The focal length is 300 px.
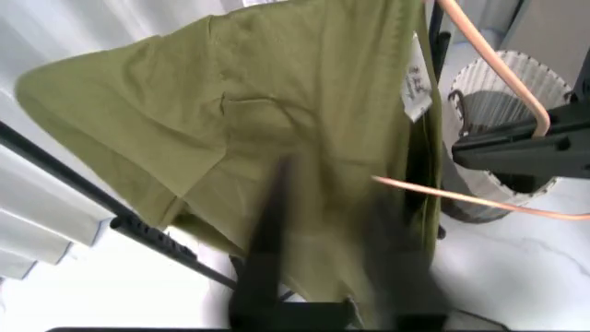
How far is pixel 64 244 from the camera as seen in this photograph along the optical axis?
4.542 ft

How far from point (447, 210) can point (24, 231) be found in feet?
5.530

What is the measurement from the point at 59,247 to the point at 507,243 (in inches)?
73.90

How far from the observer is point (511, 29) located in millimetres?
1450

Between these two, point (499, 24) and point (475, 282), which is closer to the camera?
point (475, 282)

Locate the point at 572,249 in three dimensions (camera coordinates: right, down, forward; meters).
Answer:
(0.962, 0.282, 1.025)

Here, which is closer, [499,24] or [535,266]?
[535,266]

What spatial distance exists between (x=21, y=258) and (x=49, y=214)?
0.296 meters

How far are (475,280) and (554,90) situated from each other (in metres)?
0.657

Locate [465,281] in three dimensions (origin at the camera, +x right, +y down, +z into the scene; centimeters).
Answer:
(60.0, 39.8, 103.8)

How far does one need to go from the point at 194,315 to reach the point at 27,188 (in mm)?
810

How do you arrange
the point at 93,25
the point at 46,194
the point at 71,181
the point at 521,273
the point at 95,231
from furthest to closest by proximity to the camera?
the point at 95,231 > the point at 46,194 > the point at 521,273 > the point at 93,25 > the point at 71,181

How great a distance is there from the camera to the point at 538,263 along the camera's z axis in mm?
1021

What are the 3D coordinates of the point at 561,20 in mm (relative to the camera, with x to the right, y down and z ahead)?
(1134, -621, 1255)

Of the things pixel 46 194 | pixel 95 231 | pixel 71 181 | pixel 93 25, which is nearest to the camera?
pixel 71 181

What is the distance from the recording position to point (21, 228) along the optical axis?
120.8 cm

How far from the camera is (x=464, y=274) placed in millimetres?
1051

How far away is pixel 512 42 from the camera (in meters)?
1.477

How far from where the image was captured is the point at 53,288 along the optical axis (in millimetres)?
1319

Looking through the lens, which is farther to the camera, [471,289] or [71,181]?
[471,289]

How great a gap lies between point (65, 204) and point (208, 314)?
0.790 meters

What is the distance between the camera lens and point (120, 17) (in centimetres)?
85.6

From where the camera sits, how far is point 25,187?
113.3cm
